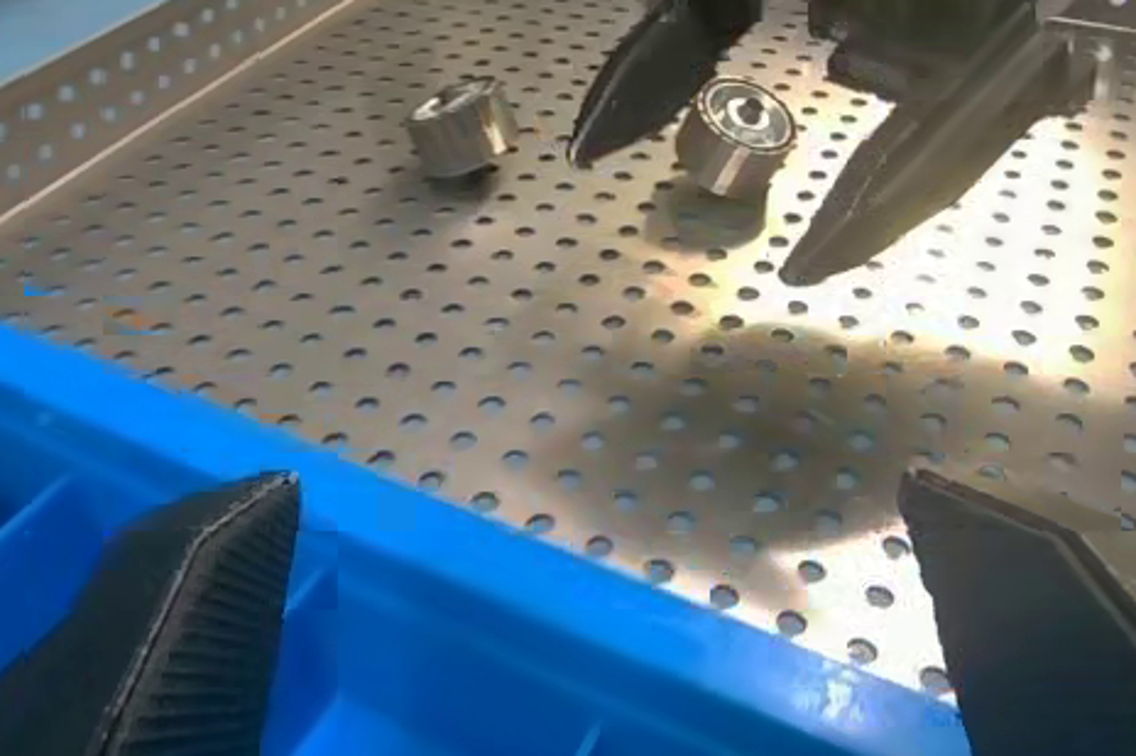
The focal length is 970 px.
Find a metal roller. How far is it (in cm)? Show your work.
Pixel: (735, 133)
Edges: (705, 189), (763, 89)
Size in the image = sqrt((763 - 705)**2 + (189 - 89)**2) = 116 px
Real size ~ 3.9 cm
Depth = focal length * real size / size in the image = 970 * 3.9 / 116 = 32.6 cm
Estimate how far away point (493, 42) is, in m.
0.43
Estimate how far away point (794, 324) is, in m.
0.28
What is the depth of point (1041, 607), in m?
0.08
